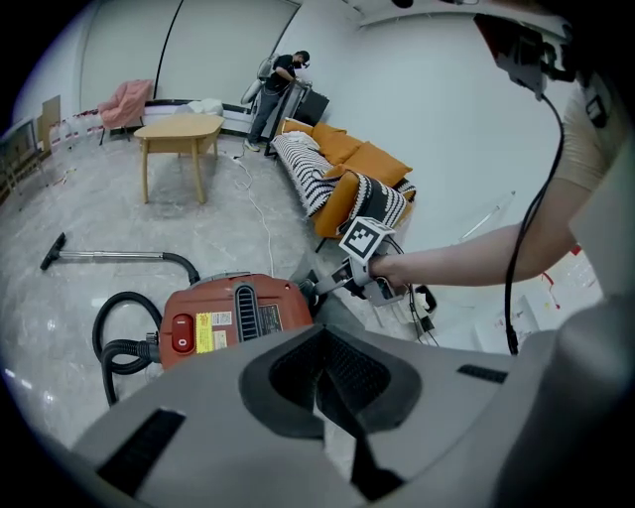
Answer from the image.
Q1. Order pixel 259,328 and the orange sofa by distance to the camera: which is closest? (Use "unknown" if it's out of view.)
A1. Pixel 259,328.

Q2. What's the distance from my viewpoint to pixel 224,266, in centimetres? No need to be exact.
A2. 68 cm.

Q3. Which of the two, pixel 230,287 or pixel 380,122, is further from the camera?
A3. Pixel 380,122.

